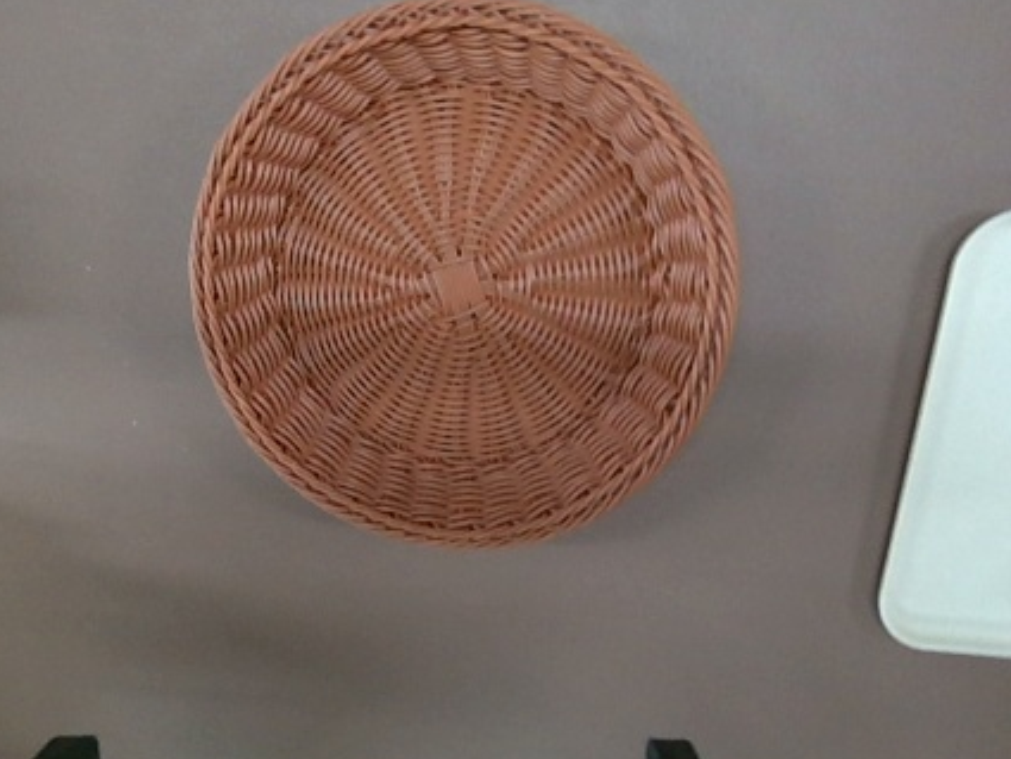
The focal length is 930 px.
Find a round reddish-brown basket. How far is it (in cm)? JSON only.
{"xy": [467, 255], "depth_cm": 52.4}
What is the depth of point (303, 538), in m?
0.60
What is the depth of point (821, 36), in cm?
48.1
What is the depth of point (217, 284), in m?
0.51
